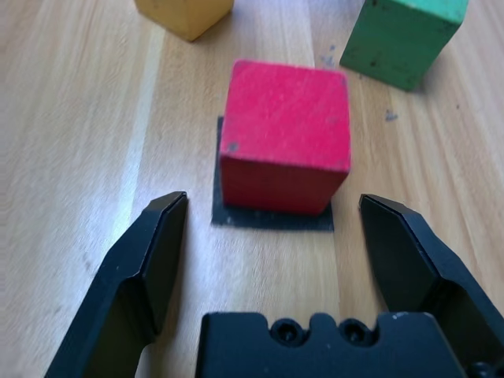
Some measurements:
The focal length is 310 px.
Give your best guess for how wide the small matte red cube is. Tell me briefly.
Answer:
4 cm
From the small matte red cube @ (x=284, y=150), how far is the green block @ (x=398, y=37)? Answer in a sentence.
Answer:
My estimate is 9 cm.
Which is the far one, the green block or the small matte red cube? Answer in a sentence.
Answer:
The green block is further away.
